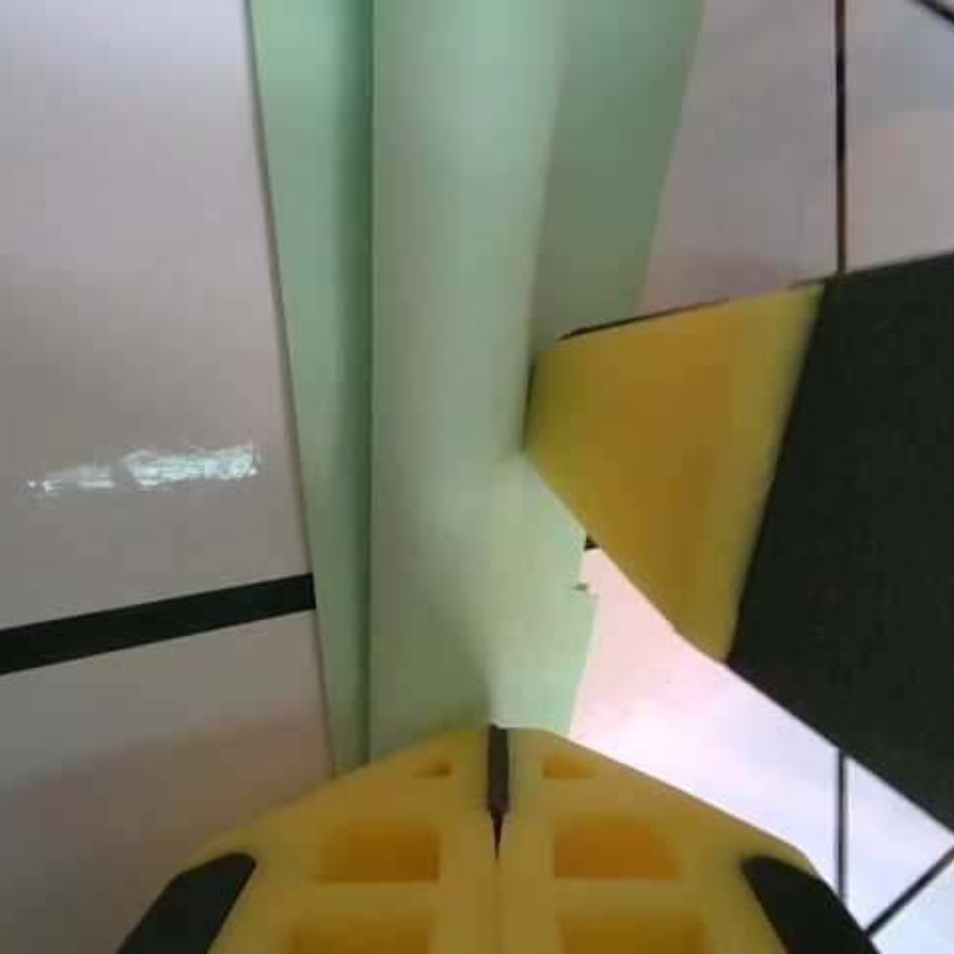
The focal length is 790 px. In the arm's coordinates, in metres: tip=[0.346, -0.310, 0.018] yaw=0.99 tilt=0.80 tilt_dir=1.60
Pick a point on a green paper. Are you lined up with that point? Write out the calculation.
Green paper: at (313, 44)
Going straight down, the gripper lands at: (461, 750)
Offset right in the picture ≈ -0.021 m
Offset up in the picture ≈ 0.081 m
Picture right, in the arm's axes = (cos(yaw), sin(yaw)) = (cos(0.99), sin(0.99)) = (0.549, 0.836)
Picture up, in the arm's axes = (-sin(yaw), cos(yaw)) = (-0.836, 0.549)
Move = offset right × picture right + offset up × picture up = -0.021 × (0.549, 0.836) + 0.081 × (-0.836, 0.549) = (-0.079, 0.027) m
Goal = tip + move = (0.346, -0.310) + (-0.079, 0.027) = (0.267, -0.283) m
Distance to move = √((-0.079)² + 0.027²) = 0.083 m
Lined up (within 0.02 m)? 0.083 ≥ 0.02, so no
